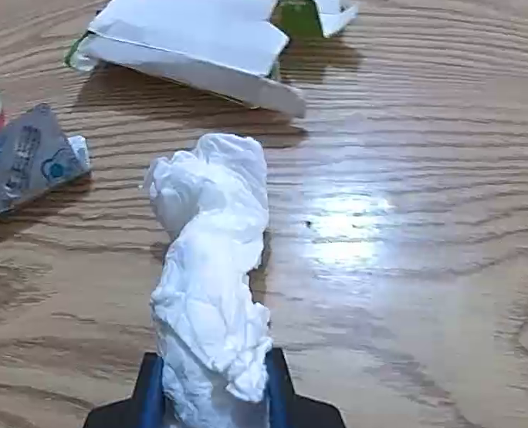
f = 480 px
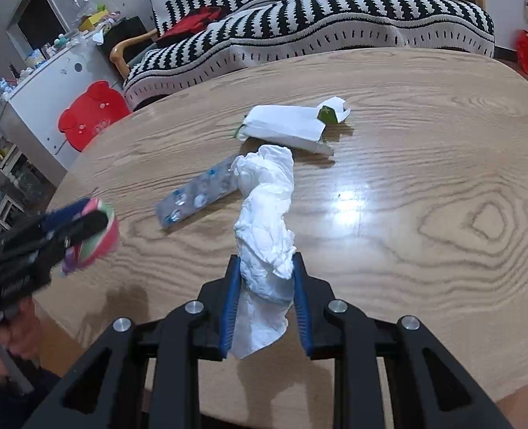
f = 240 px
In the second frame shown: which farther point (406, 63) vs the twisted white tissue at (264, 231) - point (406, 63)
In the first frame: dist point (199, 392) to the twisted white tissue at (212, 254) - 3.5 centimeters
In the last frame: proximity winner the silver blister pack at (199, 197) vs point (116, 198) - the silver blister pack at (199, 197)
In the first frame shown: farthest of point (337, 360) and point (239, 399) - point (337, 360)
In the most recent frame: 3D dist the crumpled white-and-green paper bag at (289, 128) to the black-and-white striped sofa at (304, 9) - 71.5 centimeters
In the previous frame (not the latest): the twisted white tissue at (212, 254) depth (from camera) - 12.0 centimeters
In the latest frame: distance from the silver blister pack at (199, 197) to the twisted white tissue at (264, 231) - 14.2 centimeters
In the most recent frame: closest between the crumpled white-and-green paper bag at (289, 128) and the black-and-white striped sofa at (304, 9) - the crumpled white-and-green paper bag
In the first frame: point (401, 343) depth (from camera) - 12.8 centimeters
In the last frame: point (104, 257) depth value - 26.4 centimeters
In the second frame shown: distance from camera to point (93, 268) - 26.1 centimeters
